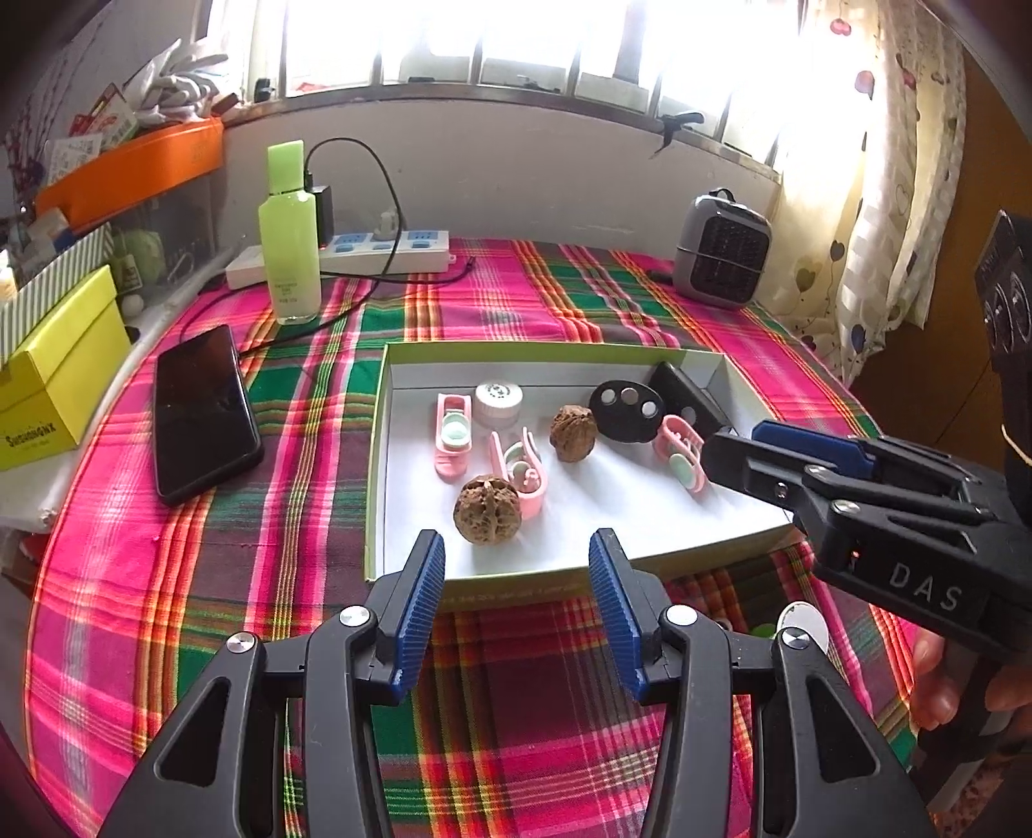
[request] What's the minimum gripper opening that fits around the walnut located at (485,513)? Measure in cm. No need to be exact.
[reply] 3 centimetres
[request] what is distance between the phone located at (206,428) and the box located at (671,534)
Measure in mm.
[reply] 276 millimetres
